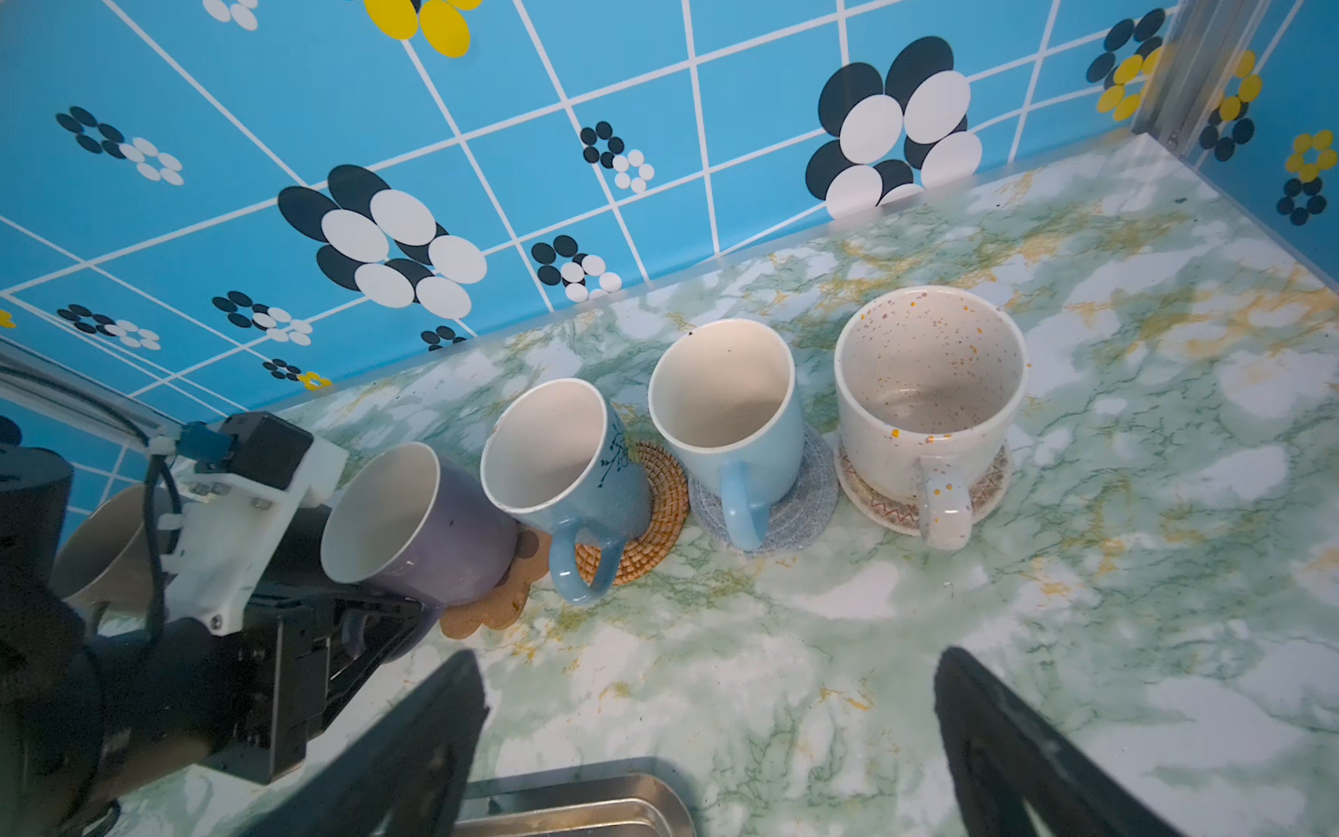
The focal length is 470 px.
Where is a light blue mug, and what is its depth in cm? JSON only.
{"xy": [541, 448], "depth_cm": 30.7}
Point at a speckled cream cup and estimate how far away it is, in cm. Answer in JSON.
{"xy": [932, 350], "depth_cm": 28.8}
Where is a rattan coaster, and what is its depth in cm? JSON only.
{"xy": [644, 553], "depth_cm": 33.1}
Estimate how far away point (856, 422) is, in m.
0.24
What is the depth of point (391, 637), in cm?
28.4
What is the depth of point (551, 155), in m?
0.42
